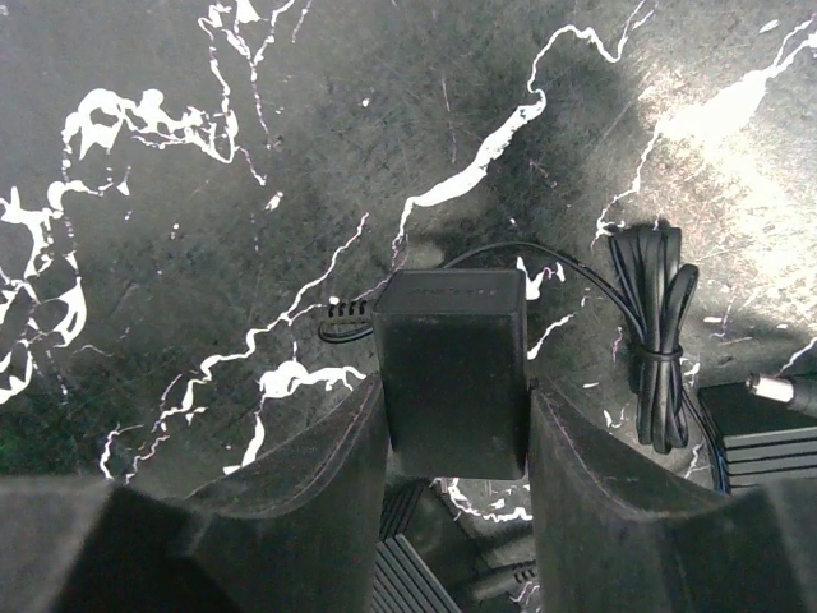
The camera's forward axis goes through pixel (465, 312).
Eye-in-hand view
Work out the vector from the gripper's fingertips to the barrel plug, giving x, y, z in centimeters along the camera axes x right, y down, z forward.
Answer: (8.9, 0.2, -1.9)
